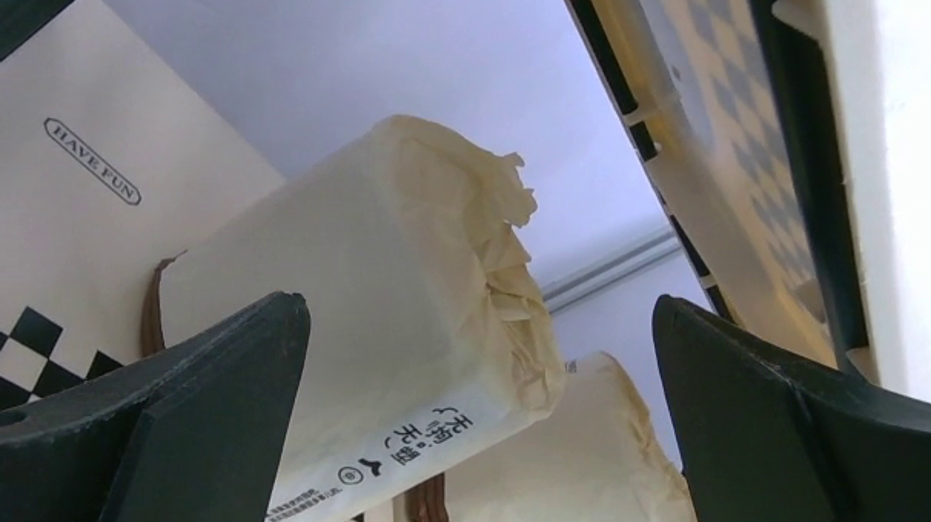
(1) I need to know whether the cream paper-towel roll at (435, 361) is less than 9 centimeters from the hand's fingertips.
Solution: Yes.
